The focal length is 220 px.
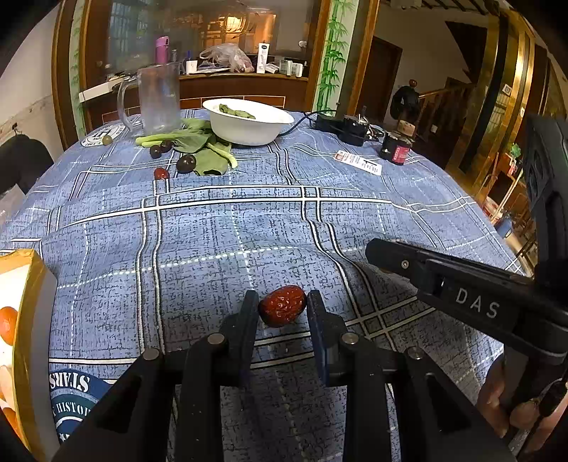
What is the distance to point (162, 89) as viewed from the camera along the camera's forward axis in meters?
0.27

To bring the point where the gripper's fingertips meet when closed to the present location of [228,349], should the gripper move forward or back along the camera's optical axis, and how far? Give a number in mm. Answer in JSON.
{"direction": "back", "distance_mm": 59}

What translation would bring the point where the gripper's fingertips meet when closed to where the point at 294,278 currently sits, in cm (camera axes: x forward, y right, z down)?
(3.3, 0.9, -0.5)

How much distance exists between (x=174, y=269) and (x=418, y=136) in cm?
358.2

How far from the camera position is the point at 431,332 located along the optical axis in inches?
5.41

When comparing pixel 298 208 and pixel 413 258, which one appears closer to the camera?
pixel 413 258

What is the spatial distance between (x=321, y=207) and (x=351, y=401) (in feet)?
0.63

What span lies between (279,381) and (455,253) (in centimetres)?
25.3

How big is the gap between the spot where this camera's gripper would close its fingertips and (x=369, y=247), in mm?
70

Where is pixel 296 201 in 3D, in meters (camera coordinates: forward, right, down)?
(0.214, 0.014, -0.037)

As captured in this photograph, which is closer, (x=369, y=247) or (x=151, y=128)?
(x=369, y=247)

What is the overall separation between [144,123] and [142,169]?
136 millimetres

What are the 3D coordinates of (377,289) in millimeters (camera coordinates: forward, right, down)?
(164, 78, 41)

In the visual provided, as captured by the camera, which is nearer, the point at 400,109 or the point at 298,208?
the point at 298,208

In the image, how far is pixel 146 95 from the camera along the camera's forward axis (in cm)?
26.2

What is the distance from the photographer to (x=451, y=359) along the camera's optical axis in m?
0.12

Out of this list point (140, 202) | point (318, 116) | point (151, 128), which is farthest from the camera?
point (318, 116)

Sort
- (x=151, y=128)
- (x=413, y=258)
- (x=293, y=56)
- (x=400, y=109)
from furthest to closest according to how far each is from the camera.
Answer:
(x=400, y=109)
(x=293, y=56)
(x=151, y=128)
(x=413, y=258)

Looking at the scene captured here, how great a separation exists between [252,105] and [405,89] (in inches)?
124.30

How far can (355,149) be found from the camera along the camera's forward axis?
395 millimetres

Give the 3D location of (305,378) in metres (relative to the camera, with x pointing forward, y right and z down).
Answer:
(0.113, 0.014, 0.084)

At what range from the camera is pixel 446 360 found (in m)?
0.12

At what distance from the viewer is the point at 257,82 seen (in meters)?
0.81

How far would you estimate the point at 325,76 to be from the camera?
0.95 m

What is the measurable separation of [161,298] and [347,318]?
13.4 centimetres

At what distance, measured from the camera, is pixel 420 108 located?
2216mm

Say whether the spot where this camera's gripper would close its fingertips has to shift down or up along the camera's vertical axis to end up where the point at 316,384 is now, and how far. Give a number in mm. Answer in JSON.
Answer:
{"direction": "down", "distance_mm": 53}
